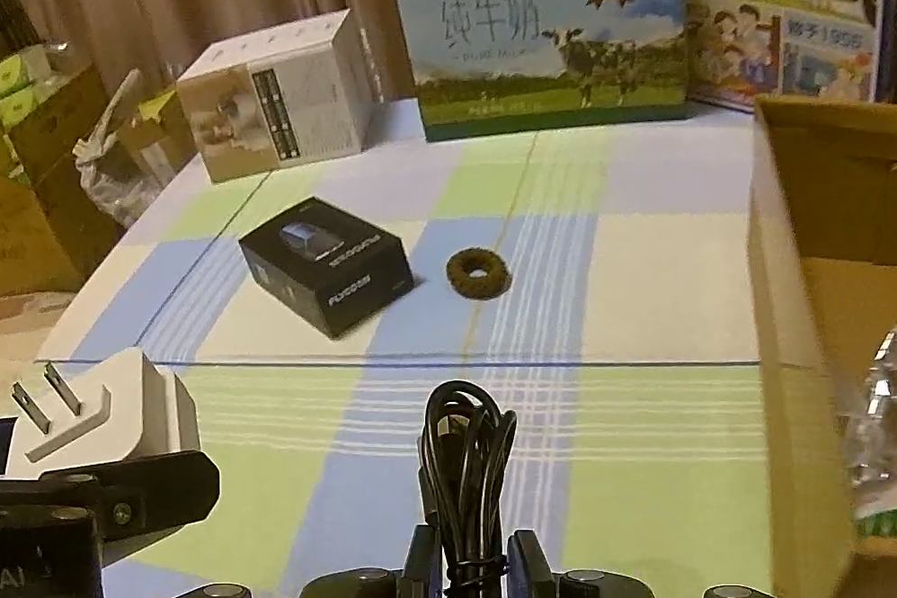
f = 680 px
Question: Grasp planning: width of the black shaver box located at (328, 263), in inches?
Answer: 3.8

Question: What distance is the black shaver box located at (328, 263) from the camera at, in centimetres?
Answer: 46.5

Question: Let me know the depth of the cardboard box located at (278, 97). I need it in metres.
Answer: 0.630

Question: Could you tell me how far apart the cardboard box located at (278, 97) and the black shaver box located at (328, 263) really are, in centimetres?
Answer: 28.6

